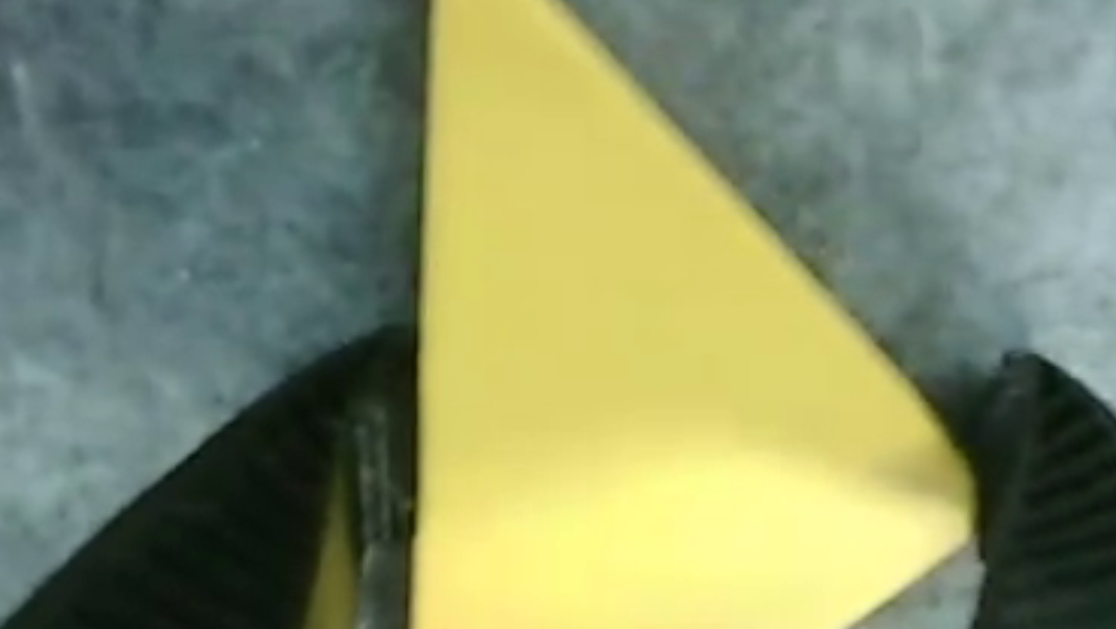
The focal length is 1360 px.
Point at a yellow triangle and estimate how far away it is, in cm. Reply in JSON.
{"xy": [682, 473], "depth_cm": 11.0}
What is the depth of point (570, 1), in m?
0.108
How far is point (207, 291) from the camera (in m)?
0.116
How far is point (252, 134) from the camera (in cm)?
11.1
